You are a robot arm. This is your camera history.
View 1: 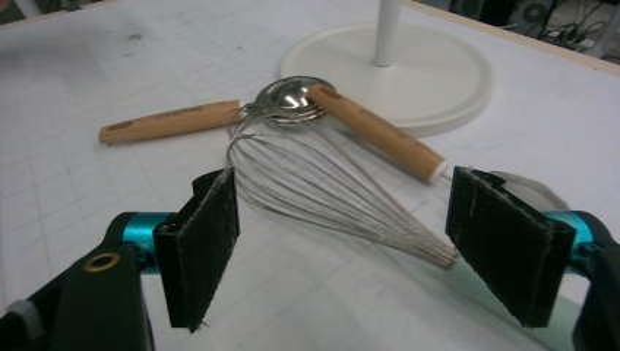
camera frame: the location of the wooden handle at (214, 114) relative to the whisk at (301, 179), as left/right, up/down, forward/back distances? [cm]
Left: 7.5 cm / up: 5.4 cm / forward: 3.7 cm

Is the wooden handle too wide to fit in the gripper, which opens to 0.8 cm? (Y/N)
Y

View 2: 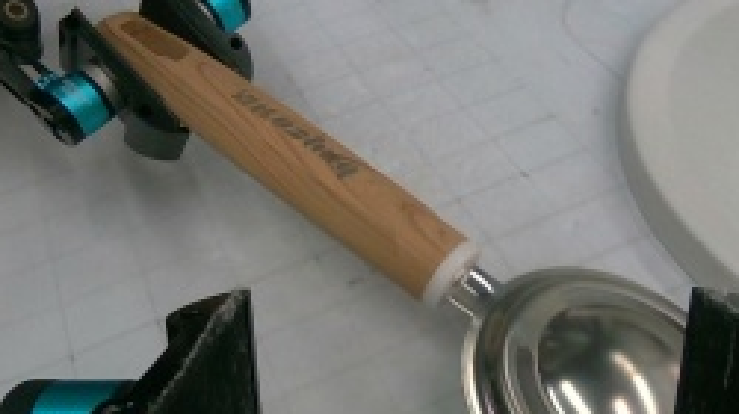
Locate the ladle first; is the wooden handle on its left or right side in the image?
Left

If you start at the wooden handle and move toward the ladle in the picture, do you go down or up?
Down

